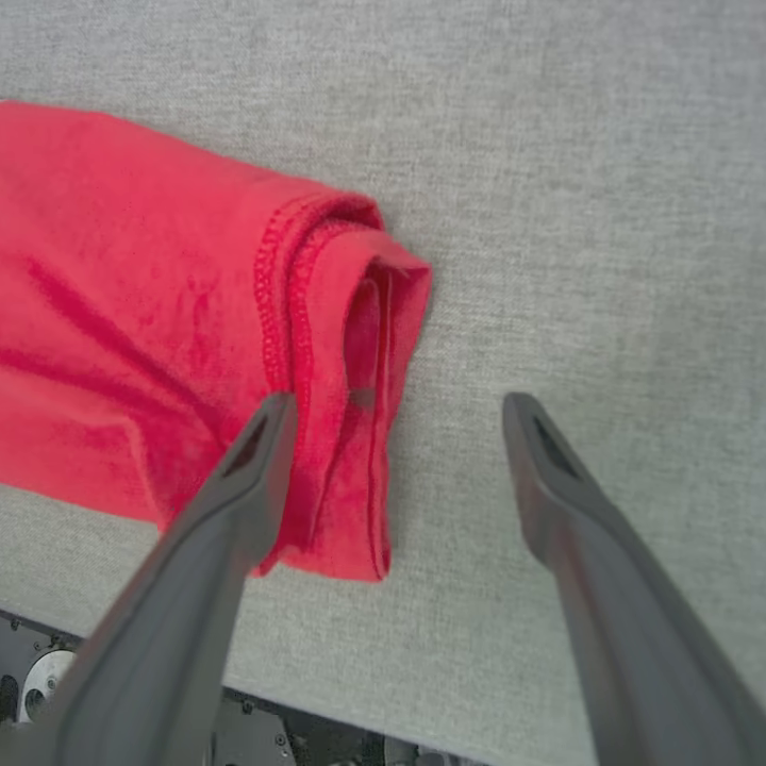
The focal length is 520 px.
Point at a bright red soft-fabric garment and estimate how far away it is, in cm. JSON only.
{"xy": [29, 290], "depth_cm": 15.9}
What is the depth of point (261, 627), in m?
0.161
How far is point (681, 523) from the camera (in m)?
0.129
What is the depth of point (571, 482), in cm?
8.2
